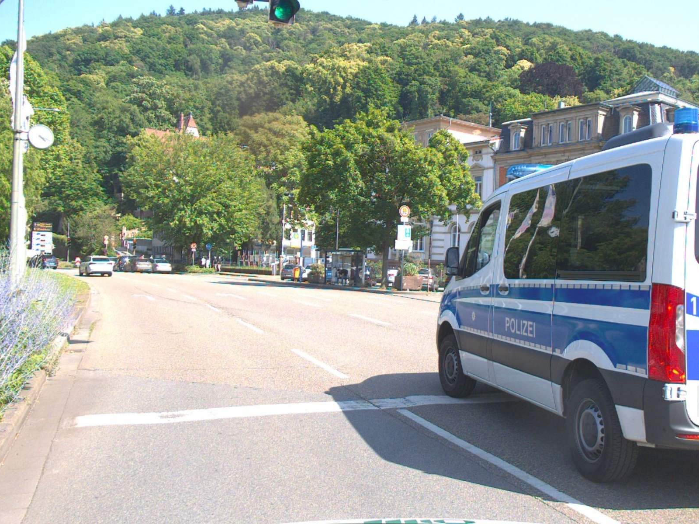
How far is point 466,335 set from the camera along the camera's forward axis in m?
7.64

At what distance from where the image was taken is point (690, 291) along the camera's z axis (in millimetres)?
4182

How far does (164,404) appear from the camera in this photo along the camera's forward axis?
7784 mm

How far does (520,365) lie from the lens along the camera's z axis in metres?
6.21

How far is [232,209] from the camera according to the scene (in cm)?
7500

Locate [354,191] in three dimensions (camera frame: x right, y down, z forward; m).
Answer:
(0.31, -3.76, 39.28)

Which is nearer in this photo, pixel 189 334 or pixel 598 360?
pixel 598 360

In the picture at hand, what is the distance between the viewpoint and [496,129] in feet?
224

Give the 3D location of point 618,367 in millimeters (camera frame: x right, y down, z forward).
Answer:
(1789, 671, 4617)

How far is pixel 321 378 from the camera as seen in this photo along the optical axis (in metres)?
9.49

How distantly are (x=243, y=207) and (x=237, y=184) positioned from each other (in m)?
3.20

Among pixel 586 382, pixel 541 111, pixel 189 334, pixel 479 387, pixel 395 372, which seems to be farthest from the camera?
pixel 541 111

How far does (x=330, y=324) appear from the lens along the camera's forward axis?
55.8 ft

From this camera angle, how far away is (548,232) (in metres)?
5.71

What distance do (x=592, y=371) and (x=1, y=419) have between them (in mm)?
4880

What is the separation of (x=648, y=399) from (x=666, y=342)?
0.37 meters

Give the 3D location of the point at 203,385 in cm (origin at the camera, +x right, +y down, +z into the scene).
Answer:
(-180, 146, 883)

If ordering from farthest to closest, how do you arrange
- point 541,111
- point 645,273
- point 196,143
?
point 196,143, point 541,111, point 645,273

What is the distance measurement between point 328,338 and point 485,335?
7.15 meters

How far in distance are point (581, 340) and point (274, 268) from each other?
239 feet

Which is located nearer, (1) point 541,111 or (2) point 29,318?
(2) point 29,318

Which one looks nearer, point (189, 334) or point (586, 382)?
point (586, 382)

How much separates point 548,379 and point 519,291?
35.4 inches
